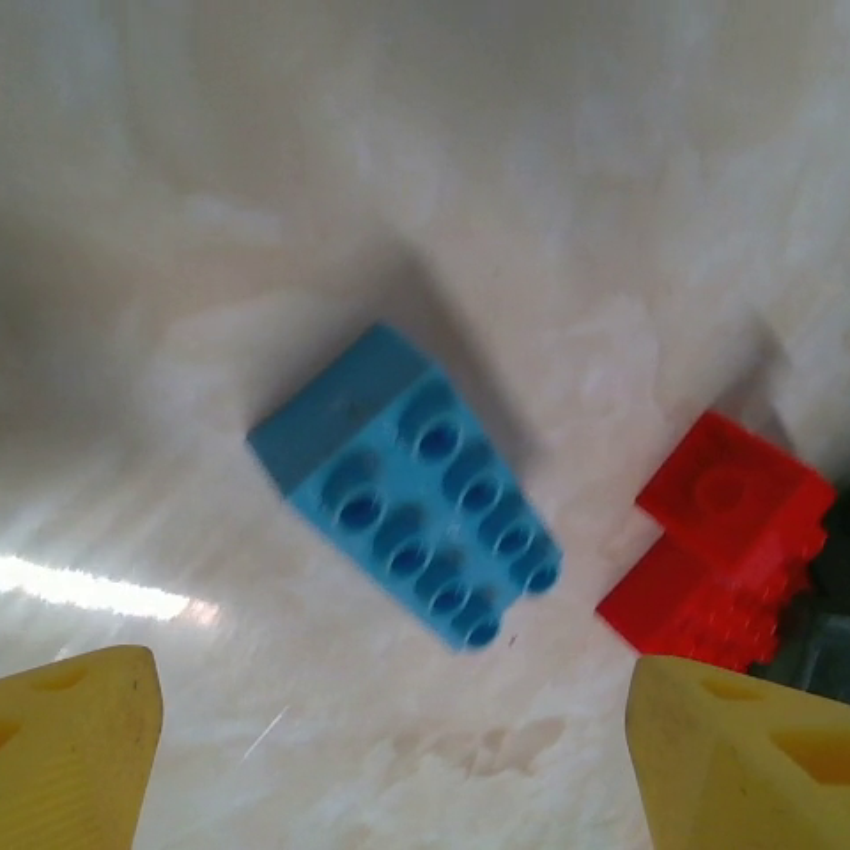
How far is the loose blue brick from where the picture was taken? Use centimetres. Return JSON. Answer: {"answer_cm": 11.3}
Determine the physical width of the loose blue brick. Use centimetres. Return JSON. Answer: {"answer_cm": 3.0}
